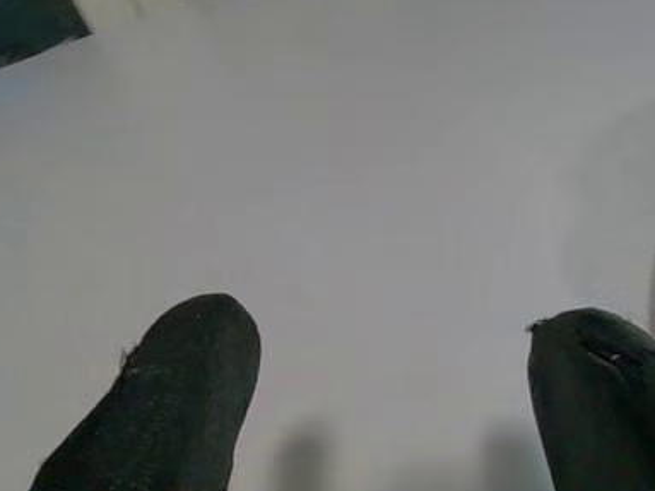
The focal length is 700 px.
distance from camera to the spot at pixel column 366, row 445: 7.6 inches
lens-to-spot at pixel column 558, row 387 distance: 3.5 inches
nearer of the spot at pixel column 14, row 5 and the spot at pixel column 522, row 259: the spot at pixel column 522, row 259
